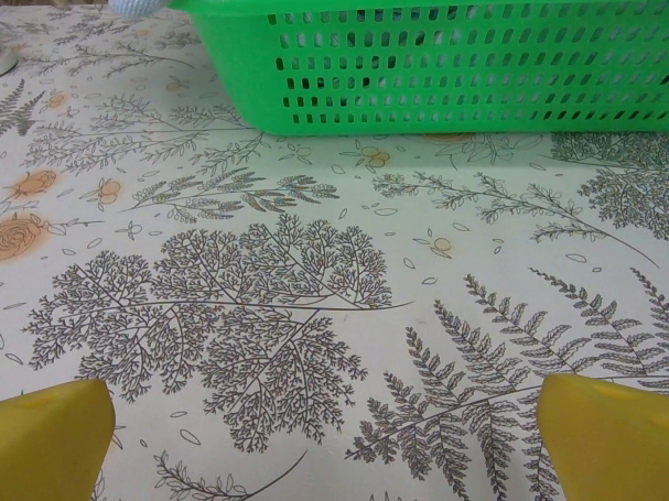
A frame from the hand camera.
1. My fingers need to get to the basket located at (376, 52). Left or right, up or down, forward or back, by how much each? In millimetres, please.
25 right, 65 up, 133 forward
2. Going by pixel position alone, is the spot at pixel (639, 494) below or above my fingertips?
below
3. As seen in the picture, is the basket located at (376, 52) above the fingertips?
yes
